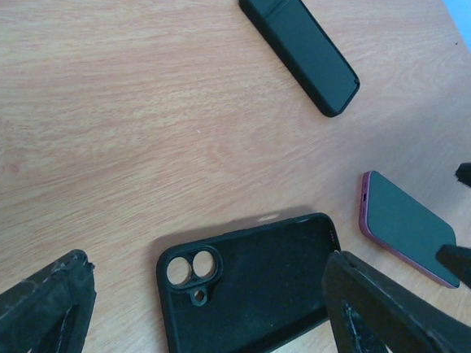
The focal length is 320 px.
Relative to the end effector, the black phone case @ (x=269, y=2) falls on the right.
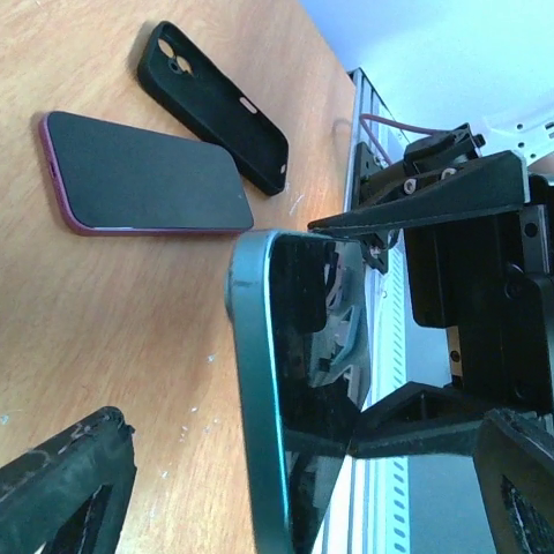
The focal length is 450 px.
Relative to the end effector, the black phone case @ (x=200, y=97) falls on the left.
